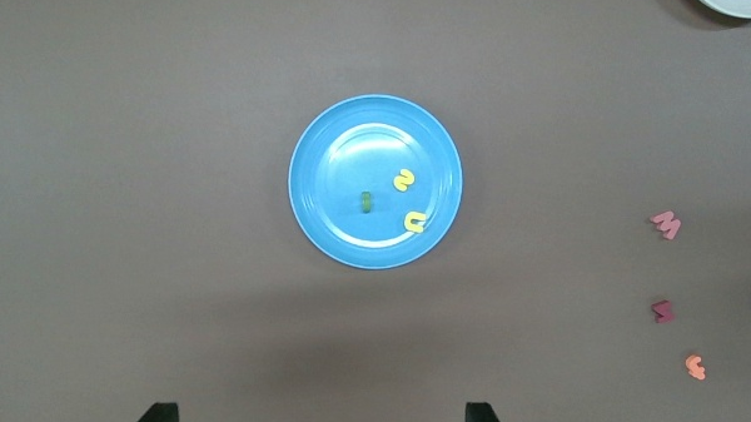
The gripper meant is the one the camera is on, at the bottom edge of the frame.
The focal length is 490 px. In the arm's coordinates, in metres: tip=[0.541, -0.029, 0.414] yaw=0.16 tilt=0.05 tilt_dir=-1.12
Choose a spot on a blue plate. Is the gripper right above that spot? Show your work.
Blue plate: pixel (377, 164)
Spot straight below the gripper: (341, 234)
Gap right in the picture ≈ 0.044 m
Gap up in the picture ≈ 0.081 m
Picture right, in the arm's axes = (cos(yaw), sin(yaw)) = (cos(0.16), sin(0.16)) = (0.987, 0.159)
Picture up, in the arm's axes = (-sin(yaw), cos(yaw)) = (-0.159, 0.987)
Move = gap right * picture right + gap up * picture up = 0.044 * (0.987, 0.159) + 0.081 * (-0.159, 0.987) = (0.031, 0.087) m
Target = tip + move = (0.541, -0.029) + (0.031, 0.087) = (0.572, 0.058) m
Distance to move = sqrt(0.031^2 + 0.087^2) = 0.092 m
Lined up (within 0.02 m)? 0.092 >= 0.02, so no
